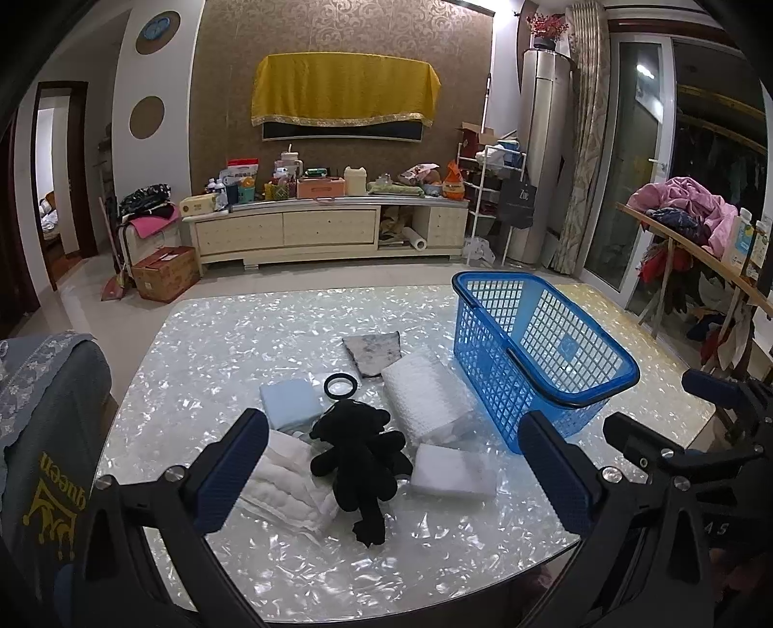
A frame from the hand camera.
How do I get the cluttered TV cabinet at pixel (329, 232) to the location of the cardboard box at pixel (164, 273)? Answer in camera directions: left/right, up/down, forward/back.
Answer:
Left by 85.0 centimeters, down by 26.9 centimeters, back by 43.4 centimeters
Does the white foam block at pixel (454, 478) lie closer to the camera than the cluttered TV cabinet at pixel (329, 232), or farther from it?
Answer:
Closer
If the cluttered TV cabinet at pixel (329, 232) is your reference, is the grey cloth at pixel (373, 353) up or down in this image?
Answer:
Down
From the grey cloth at pixel (373, 353), in which camera directions and by how much does the black plush toy at pixel (360, 459) lie? Left/right, up/down, forward/back please.
Answer:
Left by 0.3 centimeters, down by 8.8 centimeters, back by 18.9 centimeters
Is the grey cloth at pixel (373, 353) more than 19 centimeters wide from edge to edge?
Answer:
No
The white foam block at pixel (454, 478) stays where it is. Does the cluttered TV cabinet at pixel (329, 232) need to be moved left or right to reach it?
Answer:
Right
